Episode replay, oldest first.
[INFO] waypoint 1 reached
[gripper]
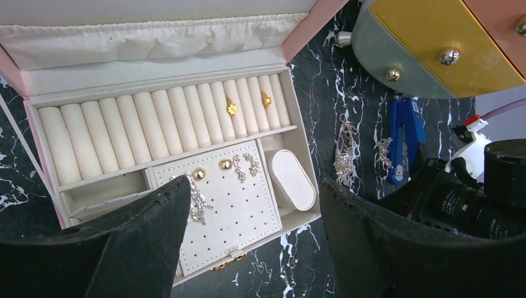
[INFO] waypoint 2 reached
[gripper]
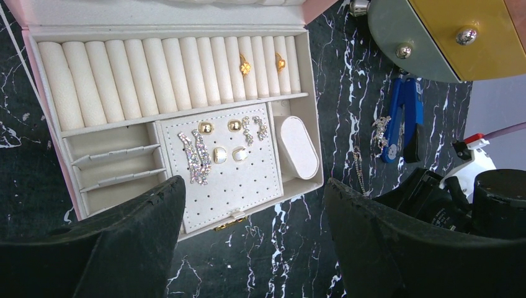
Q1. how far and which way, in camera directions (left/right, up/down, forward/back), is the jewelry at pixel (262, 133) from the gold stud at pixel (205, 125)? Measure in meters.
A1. Right by 0.049 m / down by 0.005 m / forward by 0.030 m

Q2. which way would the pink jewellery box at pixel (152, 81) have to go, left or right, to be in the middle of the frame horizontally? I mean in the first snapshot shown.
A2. Right

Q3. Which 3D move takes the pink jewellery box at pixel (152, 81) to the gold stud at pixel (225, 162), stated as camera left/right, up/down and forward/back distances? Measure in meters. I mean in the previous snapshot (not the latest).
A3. Right by 0.058 m / down by 0.070 m / forward by 0.030 m

